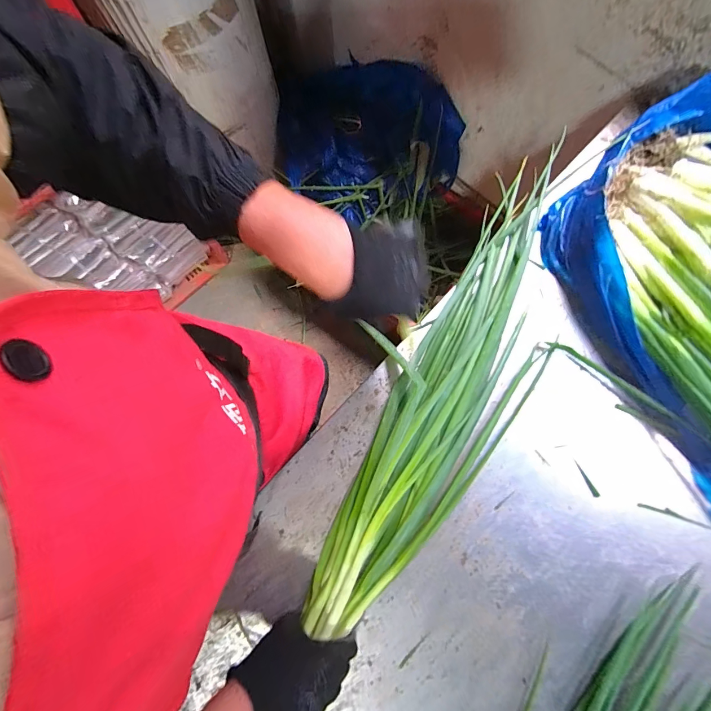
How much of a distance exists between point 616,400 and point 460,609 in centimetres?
36.5

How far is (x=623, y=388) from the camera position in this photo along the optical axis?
0.515m

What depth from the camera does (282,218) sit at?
271 mm

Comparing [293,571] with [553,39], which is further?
[553,39]

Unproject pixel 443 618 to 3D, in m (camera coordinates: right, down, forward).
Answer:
(0.116, 0.347, 0.478)

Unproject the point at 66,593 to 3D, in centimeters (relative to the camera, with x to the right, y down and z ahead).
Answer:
(-11.4, 9.3, 14.2)

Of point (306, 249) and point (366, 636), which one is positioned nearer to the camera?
point (306, 249)

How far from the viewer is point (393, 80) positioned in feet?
3.124

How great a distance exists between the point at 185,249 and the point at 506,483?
49.02 inches

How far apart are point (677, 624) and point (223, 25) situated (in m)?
1.249

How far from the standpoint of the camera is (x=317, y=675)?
1.311 feet

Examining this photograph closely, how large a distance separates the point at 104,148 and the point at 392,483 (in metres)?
0.429

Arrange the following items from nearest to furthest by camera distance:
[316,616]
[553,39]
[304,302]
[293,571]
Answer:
[316,616] → [293,571] → [553,39] → [304,302]

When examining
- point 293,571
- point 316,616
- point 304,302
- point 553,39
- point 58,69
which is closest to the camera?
point 58,69

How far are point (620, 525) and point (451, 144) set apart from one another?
93.6 cm

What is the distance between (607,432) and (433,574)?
0.323m

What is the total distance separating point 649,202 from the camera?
0.479m

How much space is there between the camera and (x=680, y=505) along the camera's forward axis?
1.660ft

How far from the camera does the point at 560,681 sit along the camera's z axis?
47.0 centimetres

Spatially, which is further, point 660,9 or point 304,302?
point 304,302

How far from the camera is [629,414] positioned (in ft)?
1.734

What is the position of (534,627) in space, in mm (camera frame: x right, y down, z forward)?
(236, 359, 478)

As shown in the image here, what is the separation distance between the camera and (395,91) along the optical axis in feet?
3.148
